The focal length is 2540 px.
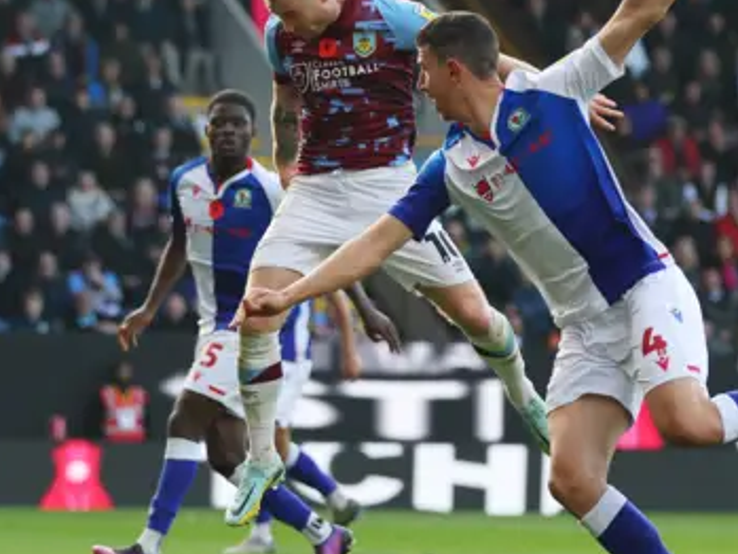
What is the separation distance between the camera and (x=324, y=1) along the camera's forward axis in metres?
10.3

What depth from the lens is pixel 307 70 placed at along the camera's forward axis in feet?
34.4

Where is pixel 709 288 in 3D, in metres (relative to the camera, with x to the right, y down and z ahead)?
(3.16, 0.11, 23.71)

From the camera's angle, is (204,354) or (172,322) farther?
(172,322)

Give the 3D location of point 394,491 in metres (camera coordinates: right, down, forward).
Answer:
(0.20, 1.69, 20.08)

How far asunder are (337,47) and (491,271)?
12.5 meters

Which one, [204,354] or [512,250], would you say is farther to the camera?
[204,354]

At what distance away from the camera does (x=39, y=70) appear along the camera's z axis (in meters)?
23.6

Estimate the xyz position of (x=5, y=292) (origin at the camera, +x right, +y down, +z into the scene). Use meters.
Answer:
(-3.01, 0.13, 20.98)

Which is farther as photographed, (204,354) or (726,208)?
(726,208)

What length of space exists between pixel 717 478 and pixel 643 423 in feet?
2.54

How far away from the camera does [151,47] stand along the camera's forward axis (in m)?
24.7

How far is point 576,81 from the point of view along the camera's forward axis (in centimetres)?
821

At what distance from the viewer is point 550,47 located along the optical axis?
27.8m

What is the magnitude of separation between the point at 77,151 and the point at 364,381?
386cm

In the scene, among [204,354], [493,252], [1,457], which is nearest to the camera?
[204,354]

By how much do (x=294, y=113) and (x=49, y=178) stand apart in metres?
11.3

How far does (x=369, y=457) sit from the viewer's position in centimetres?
2015

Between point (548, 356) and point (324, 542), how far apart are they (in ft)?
30.5

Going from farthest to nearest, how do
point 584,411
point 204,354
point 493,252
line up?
point 493,252, point 204,354, point 584,411

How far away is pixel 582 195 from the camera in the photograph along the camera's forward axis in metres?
8.31

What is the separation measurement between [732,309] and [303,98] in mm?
13501

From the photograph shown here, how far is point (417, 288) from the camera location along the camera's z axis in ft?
35.0
